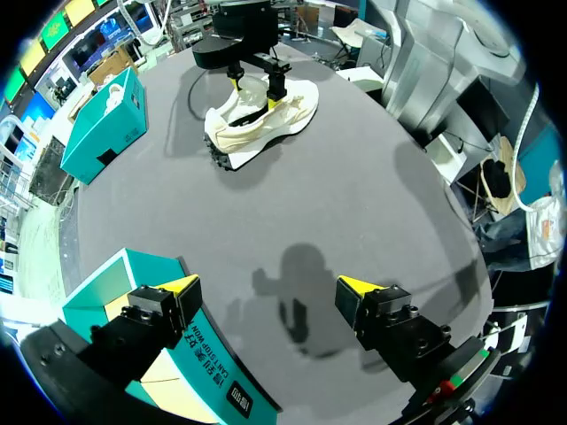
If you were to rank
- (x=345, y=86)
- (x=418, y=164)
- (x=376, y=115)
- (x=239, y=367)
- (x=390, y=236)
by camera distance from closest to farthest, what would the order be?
(x=239, y=367), (x=390, y=236), (x=418, y=164), (x=376, y=115), (x=345, y=86)

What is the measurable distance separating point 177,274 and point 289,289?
190 millimetres

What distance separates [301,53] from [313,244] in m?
0.68

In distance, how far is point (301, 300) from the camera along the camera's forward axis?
0.28m

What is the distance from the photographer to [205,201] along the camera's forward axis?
340 millimetres

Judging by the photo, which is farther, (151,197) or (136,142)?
(136,142)

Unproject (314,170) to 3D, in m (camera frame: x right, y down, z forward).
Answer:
(0.073, -0.080, 0.351)

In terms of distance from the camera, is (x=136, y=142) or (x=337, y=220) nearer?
(x=337, y=220)

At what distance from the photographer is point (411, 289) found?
0.883 ft

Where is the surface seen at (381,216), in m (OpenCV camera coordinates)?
(0.197, 0.009, 0.317)

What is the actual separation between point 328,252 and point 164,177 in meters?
0.38

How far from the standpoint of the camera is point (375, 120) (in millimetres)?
389

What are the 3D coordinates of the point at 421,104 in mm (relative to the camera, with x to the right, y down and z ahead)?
(576, -431, 486)

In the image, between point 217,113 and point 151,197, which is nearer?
point 217,113

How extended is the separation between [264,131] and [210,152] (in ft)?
0.41

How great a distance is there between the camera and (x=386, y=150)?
1.186ft

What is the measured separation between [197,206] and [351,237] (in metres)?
0.29

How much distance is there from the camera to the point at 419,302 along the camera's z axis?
10.19 inches

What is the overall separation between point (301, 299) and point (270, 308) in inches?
2.08

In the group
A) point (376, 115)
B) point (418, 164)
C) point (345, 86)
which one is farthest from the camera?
point (345, 86)

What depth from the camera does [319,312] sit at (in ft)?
0.89

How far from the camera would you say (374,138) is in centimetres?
37.2

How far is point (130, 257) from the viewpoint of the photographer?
0.18 m
